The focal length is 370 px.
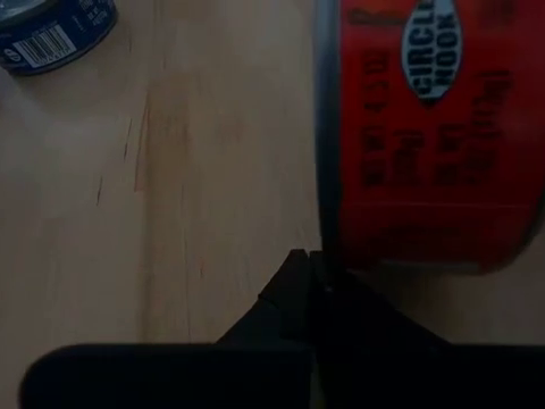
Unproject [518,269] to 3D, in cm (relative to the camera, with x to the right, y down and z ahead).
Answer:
(6.7, 1.8, 9.8)

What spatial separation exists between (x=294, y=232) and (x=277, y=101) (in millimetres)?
66

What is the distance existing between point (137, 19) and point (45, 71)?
2.53 inches

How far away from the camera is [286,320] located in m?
0.07

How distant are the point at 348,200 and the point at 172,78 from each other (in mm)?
151

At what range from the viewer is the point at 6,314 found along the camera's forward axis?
0.13m

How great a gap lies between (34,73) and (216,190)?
6.59 inches

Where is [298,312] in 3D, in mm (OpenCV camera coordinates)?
(5, 20, 68)

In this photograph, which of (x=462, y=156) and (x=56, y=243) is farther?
(x=56, y=243)

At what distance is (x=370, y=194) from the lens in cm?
6.7

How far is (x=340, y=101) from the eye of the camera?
0.200ft

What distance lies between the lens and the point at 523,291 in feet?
0.31

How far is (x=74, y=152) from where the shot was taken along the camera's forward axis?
175 millimetres

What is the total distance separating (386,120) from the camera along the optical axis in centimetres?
6.0

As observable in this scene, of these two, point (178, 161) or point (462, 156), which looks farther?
point (178, 161)

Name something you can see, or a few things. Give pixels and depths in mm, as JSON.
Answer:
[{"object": "blue tin", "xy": [35, 33], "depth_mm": 208}]

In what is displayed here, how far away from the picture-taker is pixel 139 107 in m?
0.18

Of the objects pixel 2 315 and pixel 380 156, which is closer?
pixel 380 156
